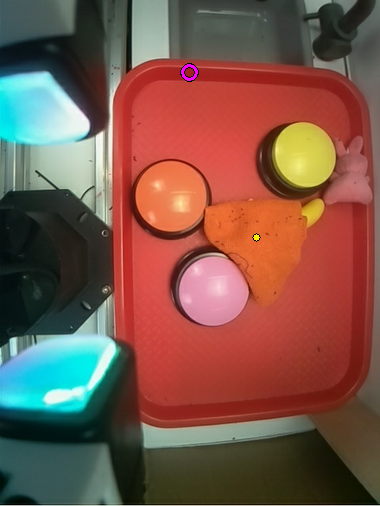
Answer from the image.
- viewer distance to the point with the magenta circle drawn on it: 0.298 m
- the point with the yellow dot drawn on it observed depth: 0.269 m
